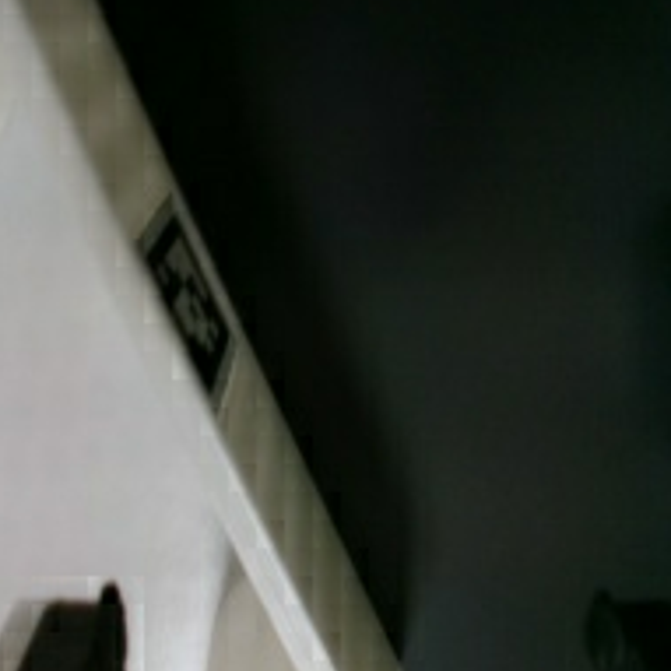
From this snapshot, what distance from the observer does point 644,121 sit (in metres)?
0.128

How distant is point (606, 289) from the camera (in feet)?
0.445

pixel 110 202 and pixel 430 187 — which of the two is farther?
pixel 430 187

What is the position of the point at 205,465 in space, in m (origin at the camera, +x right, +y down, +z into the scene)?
(-0.026, 0.015, 0.109)

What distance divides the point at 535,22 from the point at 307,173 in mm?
54

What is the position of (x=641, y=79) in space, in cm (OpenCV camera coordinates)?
(6.8, -3.2, 12.6)

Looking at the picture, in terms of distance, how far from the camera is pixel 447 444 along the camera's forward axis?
143 millimetres

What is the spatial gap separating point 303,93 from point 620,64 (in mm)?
70

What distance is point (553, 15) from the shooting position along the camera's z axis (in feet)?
0.406

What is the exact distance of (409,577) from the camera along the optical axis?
0.493 feet

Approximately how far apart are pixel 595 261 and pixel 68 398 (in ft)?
0.423

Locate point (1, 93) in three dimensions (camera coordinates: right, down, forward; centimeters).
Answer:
(-7.4, -3.0, 12.1)

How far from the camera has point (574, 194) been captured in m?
0.131

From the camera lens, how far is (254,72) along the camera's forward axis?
125 millimetres

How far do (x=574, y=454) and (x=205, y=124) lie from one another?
0.102 meters

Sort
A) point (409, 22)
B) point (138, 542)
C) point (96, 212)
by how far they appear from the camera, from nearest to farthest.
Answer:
point (96, 212) < point (409, 22) < point (138, 542)

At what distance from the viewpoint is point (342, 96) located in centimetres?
12.7

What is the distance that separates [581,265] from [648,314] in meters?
0.018

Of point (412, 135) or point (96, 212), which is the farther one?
point (412, 135)

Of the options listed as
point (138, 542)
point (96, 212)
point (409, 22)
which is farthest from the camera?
point (138, 542)

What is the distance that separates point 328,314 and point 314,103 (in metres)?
0.029

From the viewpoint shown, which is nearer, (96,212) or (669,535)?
(96,212)

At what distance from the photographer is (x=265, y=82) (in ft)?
0.412
